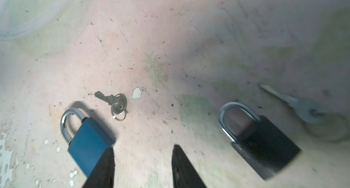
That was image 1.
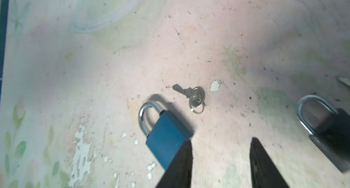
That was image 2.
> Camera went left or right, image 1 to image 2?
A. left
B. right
A. left
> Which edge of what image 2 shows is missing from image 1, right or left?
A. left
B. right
A. left
